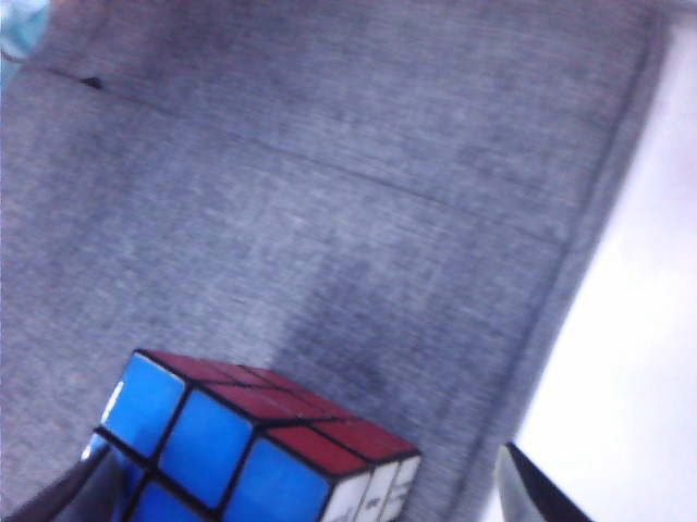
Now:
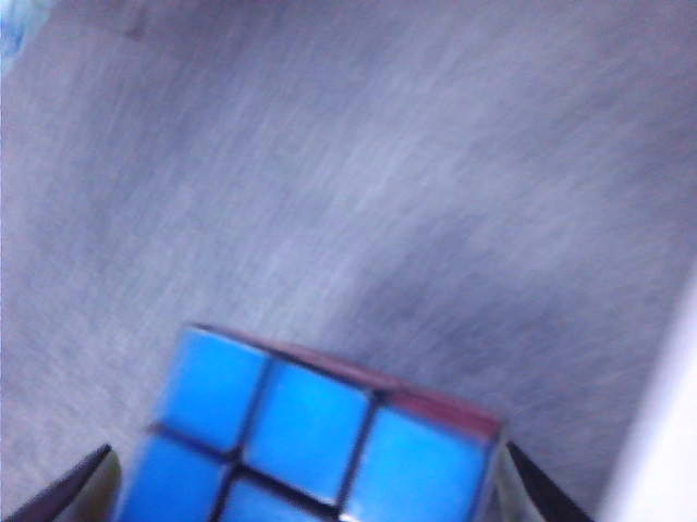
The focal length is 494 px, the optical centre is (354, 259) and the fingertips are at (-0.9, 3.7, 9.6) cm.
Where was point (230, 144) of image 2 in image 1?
[174, 182]
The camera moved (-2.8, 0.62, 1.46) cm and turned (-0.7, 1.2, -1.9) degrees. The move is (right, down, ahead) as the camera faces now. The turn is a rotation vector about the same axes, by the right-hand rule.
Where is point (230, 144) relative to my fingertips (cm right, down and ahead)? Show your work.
Match in image 1: (174, 182)
Lens distortion: small
With the camera's turn undone = (174, 182) rotated by (0.7, -1.2, 1.9) degrees = (165, 169)
Disparity in x = 165 - 230 = -65 px
Pixels from centre = 165 - 354 = -189 px
Depth = (focal length * move right - pixels from centre * move ahead) / disparity = (494 * (-2.8) - (-189) * 1.46) / (-65) = (-1383.2 - (-275.94)) / (-65) = -1107.26 / (-65) = 17.0 cm
Right of the camera = (x - centre x) * depth / focal length = (230 - 354) * 17.0 / 494 = -4.3 cm
Down from the camera = (y - centre y) * depth / focal length = (144 - 259) * 17.0 / 494 = -4.0 cm
From the fingertips = (right, down, depth) - fingertips = (-4.3, -4.0, 17.0) - (-0.9, 3.7, 9.6) = (-3.4, -7.7, 7.4) cm
Between the fingers? no
